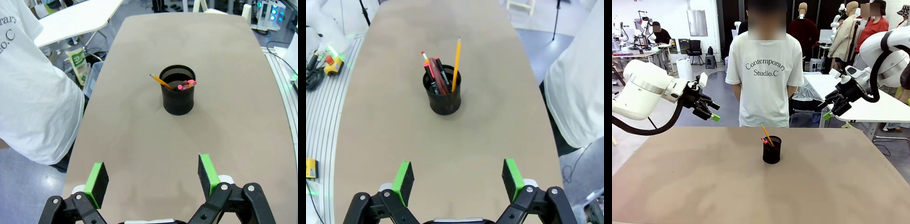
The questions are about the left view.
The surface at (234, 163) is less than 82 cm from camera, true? yep
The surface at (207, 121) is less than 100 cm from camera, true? yep
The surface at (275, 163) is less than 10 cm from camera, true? nope
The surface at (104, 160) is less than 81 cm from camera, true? yep
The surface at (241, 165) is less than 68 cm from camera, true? yep
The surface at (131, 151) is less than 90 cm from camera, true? yep
